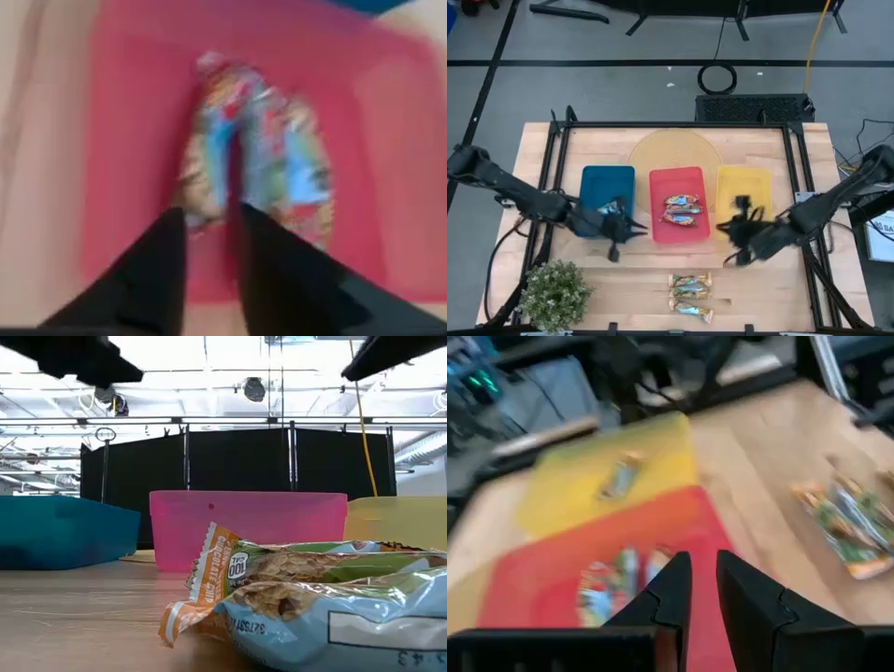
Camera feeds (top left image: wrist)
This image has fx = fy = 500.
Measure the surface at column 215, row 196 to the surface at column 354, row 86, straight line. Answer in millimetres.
190 millimetres

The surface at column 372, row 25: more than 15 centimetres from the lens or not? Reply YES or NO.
YES

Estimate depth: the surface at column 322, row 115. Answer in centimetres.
38.7 centimetres

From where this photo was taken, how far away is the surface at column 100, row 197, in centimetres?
27.1 centimetres

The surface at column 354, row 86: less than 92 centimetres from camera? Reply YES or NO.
YES

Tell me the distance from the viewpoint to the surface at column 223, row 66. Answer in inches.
12.9 inches

